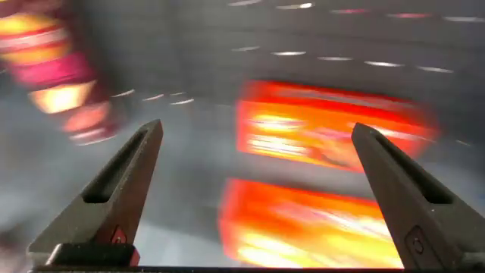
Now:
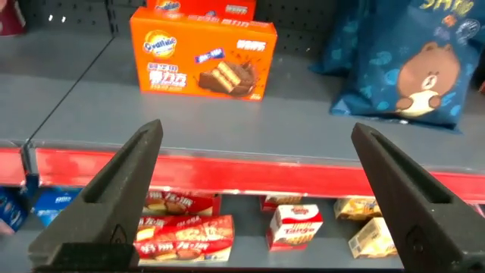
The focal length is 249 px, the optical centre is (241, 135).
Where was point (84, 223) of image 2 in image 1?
on the gripper
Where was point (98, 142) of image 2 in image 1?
out of view
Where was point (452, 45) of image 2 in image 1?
out of view
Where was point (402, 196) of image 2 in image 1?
on the gripper
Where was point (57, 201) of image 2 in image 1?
out of view
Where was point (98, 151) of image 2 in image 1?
out of view
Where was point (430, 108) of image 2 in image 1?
out of view
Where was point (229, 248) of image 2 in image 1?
out of view
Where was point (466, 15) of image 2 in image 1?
out of view
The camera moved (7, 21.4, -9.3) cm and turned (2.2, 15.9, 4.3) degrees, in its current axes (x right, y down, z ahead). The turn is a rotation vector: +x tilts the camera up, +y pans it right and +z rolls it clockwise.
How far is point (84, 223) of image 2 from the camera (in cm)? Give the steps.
In image 1: it moves with the camera, so can't triangulate
Depth by eye: about 6.8 cm
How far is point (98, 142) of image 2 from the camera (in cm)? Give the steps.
In image 1: out of view, so can't triangulate
Depth by eye: about 26.1 cm
